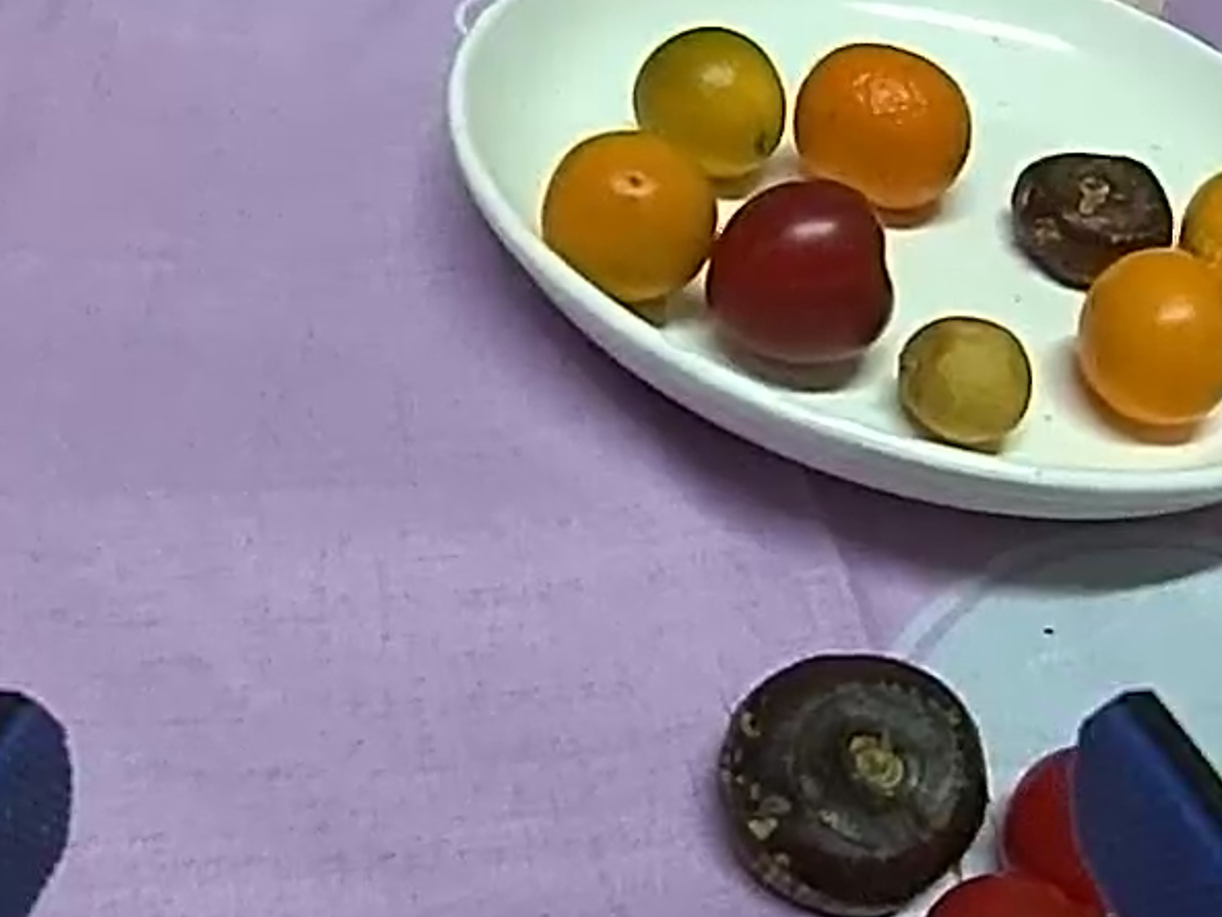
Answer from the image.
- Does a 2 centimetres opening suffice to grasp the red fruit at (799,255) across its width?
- No
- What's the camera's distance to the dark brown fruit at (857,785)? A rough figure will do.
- 18 centimetres
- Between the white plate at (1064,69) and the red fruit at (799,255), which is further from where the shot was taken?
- The white plate
